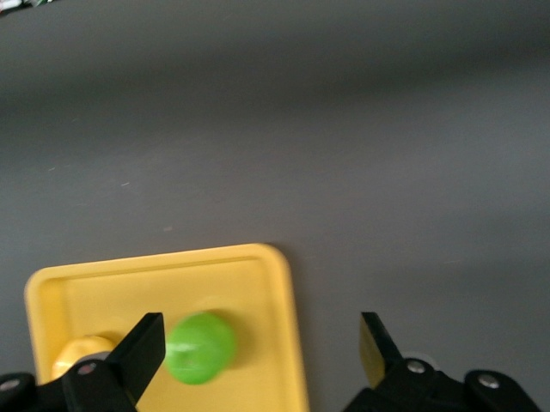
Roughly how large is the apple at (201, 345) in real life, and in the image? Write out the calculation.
Physical size ≈ 7.8 cm
Edges: (170, 372), (228, 323)
Size in pixels = sqrt((228 - 170)^2 + (372 - 323)^2) = 76 px
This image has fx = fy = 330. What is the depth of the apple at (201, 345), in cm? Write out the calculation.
Distance from the camera = focal length * physical size / size in pixels = 330 * 7.8 / 76 = 33.9 cm
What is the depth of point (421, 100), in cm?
37.7
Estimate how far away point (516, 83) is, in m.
0.367
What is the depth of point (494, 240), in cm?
37.7
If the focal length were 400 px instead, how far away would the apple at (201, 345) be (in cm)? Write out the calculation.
Distance from the camera = focal length * physical size / size in pixels = 400 * 7.8 / 76 = 41.1 cm
